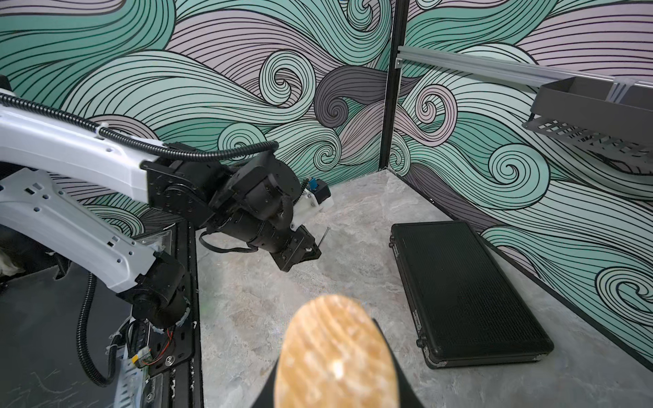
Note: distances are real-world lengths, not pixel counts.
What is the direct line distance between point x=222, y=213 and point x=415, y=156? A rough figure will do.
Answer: About 29 in.
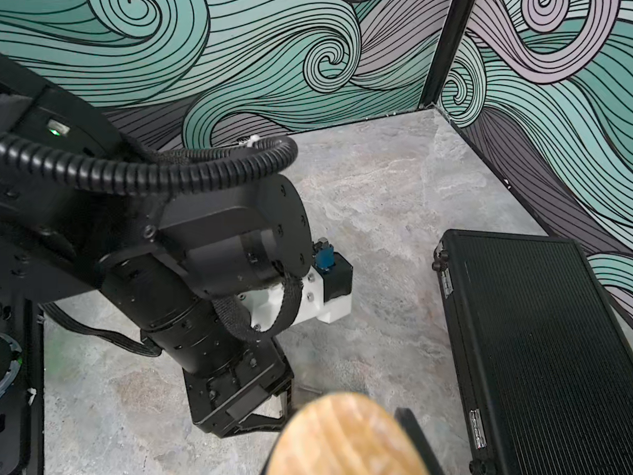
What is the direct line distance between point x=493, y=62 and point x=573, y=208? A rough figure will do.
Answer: About 12 in.
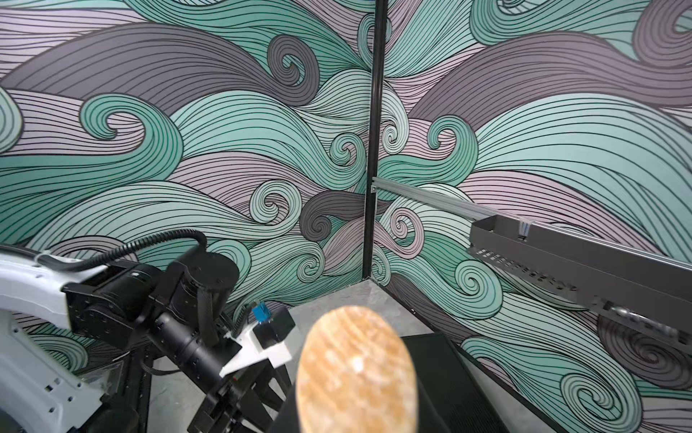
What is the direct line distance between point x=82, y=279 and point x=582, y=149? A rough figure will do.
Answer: About 31 in.
